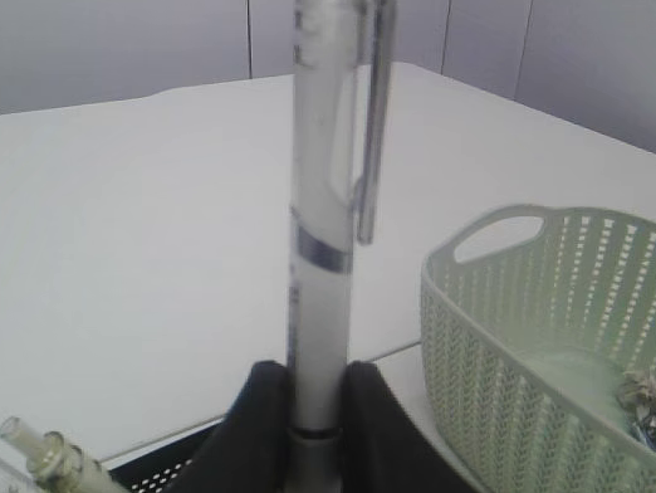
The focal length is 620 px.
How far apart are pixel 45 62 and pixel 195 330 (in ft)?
2.120

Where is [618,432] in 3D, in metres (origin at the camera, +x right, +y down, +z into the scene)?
(0.094, 0.060, 0.206)

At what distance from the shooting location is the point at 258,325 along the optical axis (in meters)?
0.400

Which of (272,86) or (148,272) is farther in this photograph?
(272,86)

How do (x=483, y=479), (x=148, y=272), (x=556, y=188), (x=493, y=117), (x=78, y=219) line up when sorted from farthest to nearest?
1. (x=493, y=117)
2. (x=556, y=188)
3. (x=78, y=219)
4. (x=148, y=272)
5. (x=483, y=479)

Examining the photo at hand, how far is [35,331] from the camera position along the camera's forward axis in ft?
1.269

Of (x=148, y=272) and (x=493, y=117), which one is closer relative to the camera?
(x=148, y=272)

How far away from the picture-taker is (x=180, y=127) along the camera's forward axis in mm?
724

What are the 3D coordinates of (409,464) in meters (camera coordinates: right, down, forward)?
(0.011, 0.029, 0.083)

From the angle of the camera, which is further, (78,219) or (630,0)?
(630,0)

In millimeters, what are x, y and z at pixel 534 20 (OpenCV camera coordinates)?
(309, -338, 949)

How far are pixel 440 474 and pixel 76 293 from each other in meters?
0.393

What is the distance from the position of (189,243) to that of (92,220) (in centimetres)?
9.5

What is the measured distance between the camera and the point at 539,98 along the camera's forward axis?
96.1 centimetres

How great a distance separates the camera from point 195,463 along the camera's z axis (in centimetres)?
8.3

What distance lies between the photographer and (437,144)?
701mm

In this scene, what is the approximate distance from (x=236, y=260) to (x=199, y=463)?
1.284ft

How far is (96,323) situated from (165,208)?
0.555 feet

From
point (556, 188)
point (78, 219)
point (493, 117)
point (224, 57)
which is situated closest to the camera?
point (78, 219)

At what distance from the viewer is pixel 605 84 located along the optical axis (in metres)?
0.829

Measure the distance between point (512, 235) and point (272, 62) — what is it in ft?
2.097

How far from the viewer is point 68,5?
845 millimetres

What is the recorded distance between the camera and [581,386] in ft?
1.174
